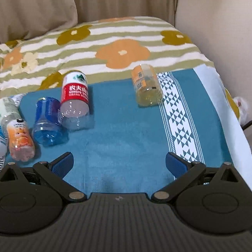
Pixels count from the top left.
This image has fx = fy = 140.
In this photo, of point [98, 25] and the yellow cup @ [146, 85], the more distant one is point [98, 25].
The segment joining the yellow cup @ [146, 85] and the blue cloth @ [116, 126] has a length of 103 mm.
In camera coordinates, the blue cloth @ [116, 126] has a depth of 301 mm.
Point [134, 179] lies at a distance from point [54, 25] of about 1396 mm.
